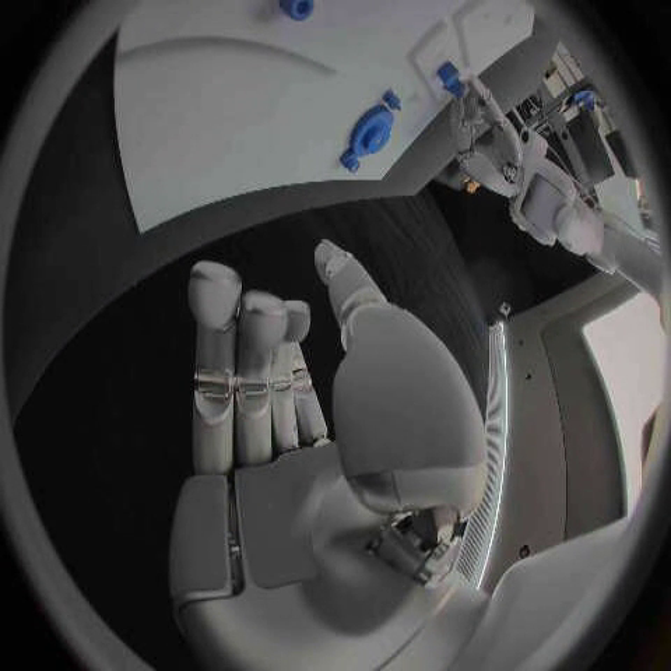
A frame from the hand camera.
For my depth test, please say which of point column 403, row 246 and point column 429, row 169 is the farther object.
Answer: point column 403, row 246
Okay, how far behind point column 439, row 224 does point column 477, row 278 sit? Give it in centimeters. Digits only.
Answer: 30.4
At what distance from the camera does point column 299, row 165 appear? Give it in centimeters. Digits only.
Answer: 18.0
